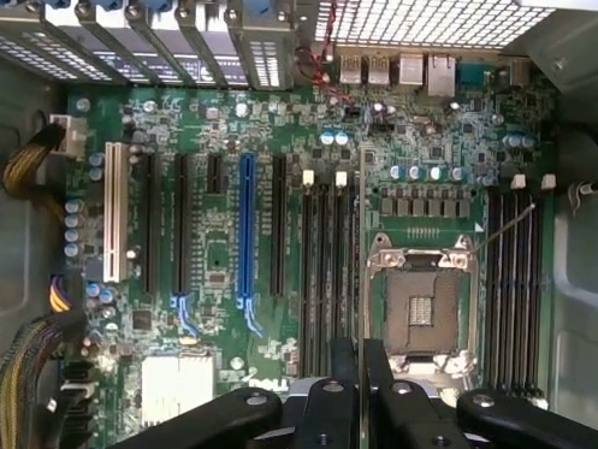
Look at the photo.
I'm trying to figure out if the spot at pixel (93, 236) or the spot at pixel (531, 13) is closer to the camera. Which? It looks like the spot at pixel (531, 13) is nearer.
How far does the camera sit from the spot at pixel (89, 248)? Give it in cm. The spot at pixel (89, 248) sits about 30.8 centimeters away.
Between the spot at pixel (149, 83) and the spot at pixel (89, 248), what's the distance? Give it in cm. ~11.2 centimeters
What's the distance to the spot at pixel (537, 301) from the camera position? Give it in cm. Maybe 31.2 centimeters.
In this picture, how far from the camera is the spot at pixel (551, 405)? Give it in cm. It's roughly 31.2 centimeters from the lens.
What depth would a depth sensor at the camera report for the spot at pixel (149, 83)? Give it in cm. Approximately 30.0 centimeters.
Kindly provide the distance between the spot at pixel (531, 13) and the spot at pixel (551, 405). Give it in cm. Roughly 24.9 centimeters in a straight line.
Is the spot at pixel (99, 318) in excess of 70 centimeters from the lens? no
